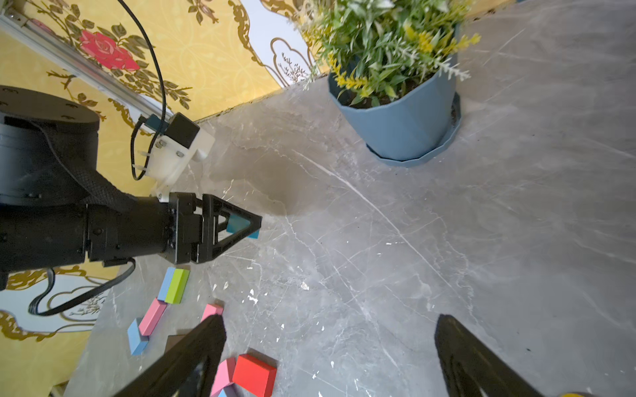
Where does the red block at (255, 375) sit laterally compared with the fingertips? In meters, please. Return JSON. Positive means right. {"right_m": -0.092}
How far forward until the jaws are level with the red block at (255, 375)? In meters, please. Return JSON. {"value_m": 0.102}
